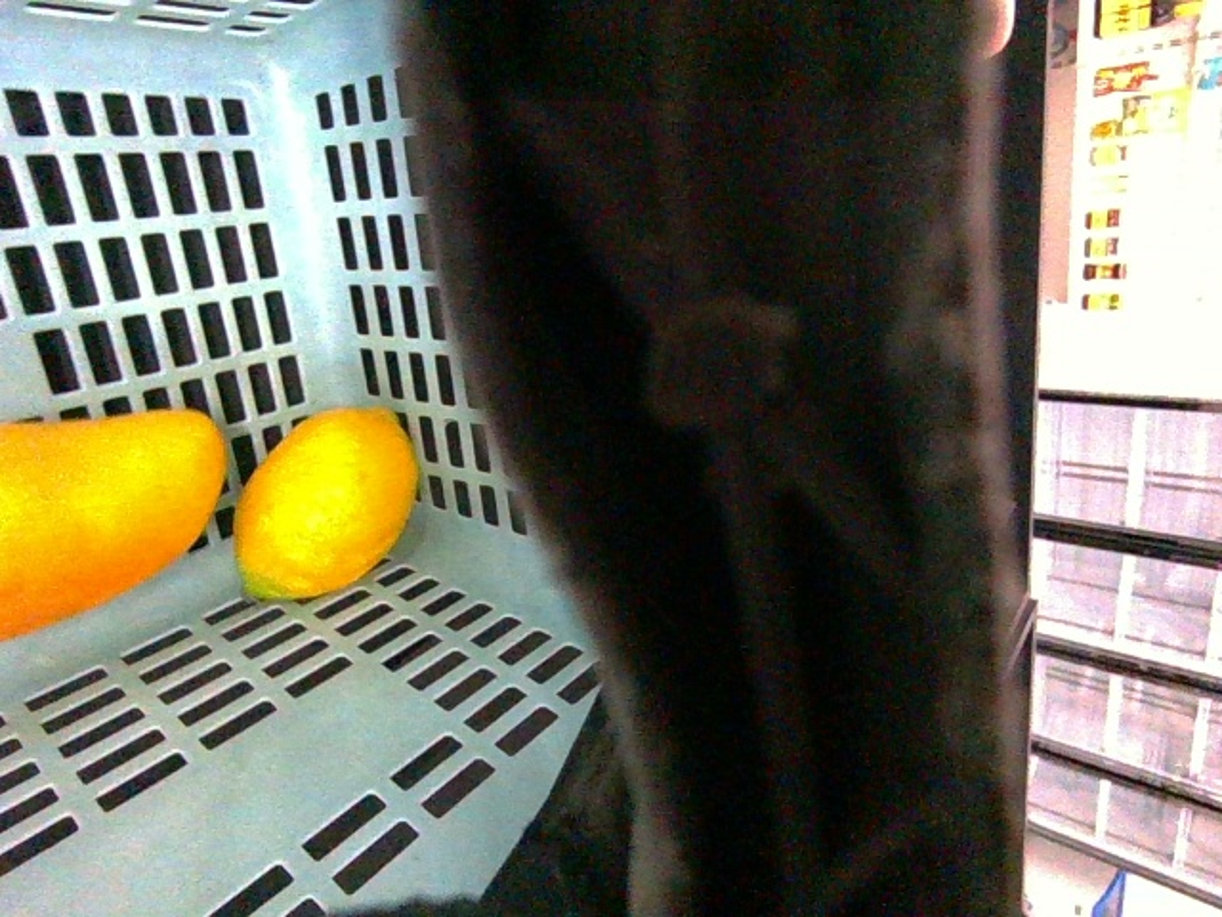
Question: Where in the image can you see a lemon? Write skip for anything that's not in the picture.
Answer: (323, 501)

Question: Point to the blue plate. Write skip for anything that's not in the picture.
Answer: skip

